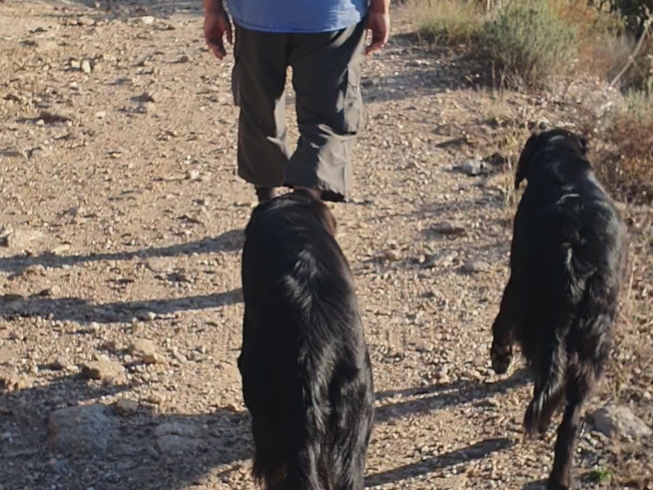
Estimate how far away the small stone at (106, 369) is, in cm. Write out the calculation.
Opposite edges: (81, 365), (127, 380)
Real size ≈ 17.9 cm
Apparent size = √((127 - 81)² + (380 - 365)²) = 48 px
Focal length ≈ 1200 px
Distance = focal length × real size / apparent size = 1200 × 17.9 / 48 = 447.5 cm
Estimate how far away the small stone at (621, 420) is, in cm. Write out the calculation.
Opposite edges: (591, 423), (651, 431)
Real size ≈ 20.6 cm
Apparent size = √((651 - 591)² + (431 - 423)²) = 61 px
Distance = focal length × real size / apparent size = 1200 × 20.6 / 61 = 405.2 cm
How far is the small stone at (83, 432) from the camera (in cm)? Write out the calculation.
Opposite edges: (48, 429), (118, 429)
Real size ≈ 23.4 cm
Apparent size = 118 - 48 = 70 px
Distance = focal length × real size / apparent size = 1200 × 23.4 / 70 = 401.1 cm
